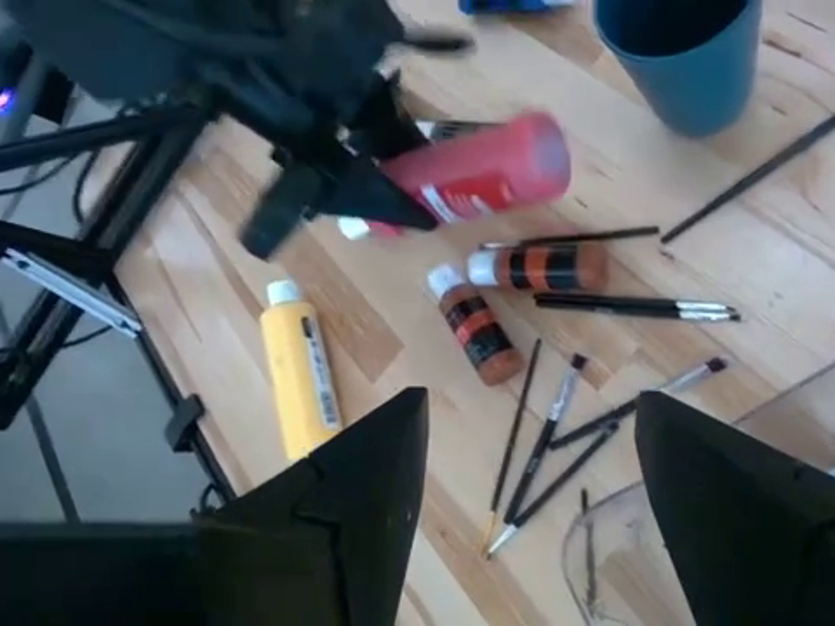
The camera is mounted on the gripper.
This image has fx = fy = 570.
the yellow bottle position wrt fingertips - left: 15.4 cm, then down: 18.6 cm, then forward: 31.5 cm
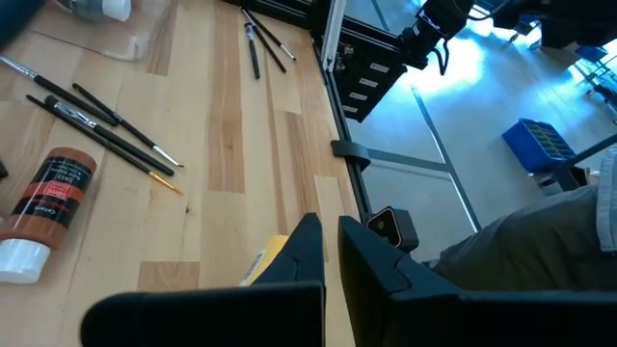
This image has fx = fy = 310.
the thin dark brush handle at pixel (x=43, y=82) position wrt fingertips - left: 26.6 cm, then up: 3.9 cm, then forward: 21.1 cm
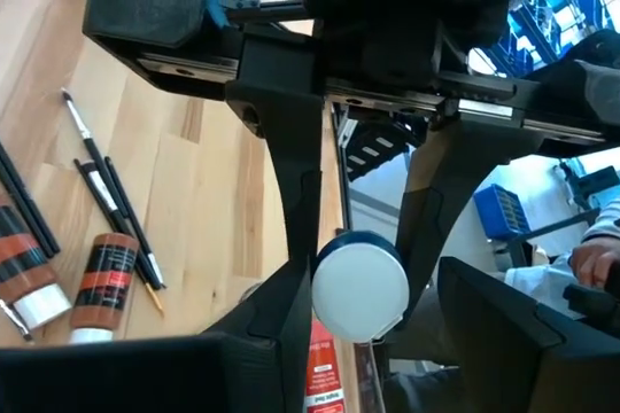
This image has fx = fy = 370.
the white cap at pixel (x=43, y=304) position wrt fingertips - left: 23.2 cm, then down: 9.7 cm, then forward: 12.5 cm
